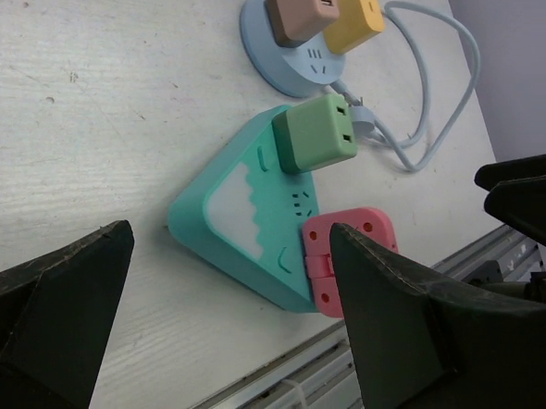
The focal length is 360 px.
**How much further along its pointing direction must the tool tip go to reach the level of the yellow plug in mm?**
207 millimeters.

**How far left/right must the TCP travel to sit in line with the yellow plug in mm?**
Right by 98 millimeters.

